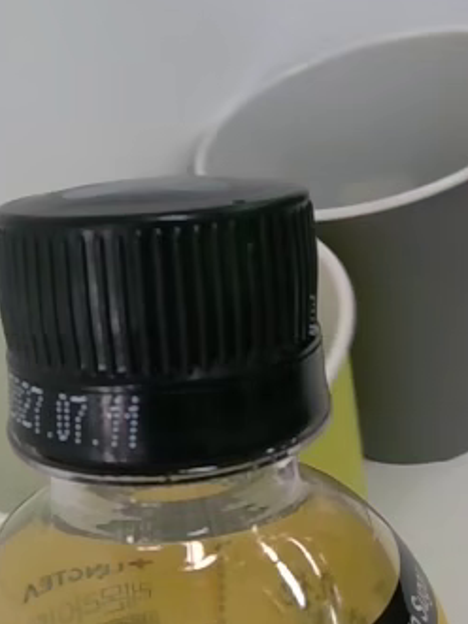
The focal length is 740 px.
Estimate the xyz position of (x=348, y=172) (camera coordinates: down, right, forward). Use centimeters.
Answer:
(-9.7, 8.1, 55.1)

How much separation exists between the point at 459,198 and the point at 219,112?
18.3cm

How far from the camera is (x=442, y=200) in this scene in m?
0.382

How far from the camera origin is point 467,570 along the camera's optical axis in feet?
1.498

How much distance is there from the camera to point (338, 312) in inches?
13.42

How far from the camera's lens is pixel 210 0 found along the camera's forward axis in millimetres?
480

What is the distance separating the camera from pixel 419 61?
51.9 centimetres

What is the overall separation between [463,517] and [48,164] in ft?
1.123

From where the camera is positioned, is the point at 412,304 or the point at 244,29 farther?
the point at 244,29

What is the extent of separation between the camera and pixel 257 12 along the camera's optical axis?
0.509 m

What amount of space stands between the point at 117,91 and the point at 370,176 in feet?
0.662

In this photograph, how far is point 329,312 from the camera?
0.349 meters

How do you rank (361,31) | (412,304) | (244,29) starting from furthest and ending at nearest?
(361,31), (244,29), (412,304)

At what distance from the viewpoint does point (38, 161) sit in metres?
0.410

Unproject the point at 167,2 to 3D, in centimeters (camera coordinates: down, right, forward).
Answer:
(-17.6, -3.9, 45.6)

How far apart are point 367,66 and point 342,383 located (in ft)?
0.915

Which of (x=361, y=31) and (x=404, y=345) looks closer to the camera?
(x=404, y=345)

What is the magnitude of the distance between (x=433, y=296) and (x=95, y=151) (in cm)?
20.7

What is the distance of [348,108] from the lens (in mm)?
538

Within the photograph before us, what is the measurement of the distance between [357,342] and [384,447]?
110mm

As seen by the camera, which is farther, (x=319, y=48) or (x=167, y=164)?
(x=319, y=48)

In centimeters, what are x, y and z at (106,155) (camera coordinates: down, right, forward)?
(-8.8, -7.3, 44.1)

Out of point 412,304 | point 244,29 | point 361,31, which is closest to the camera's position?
point 412,304
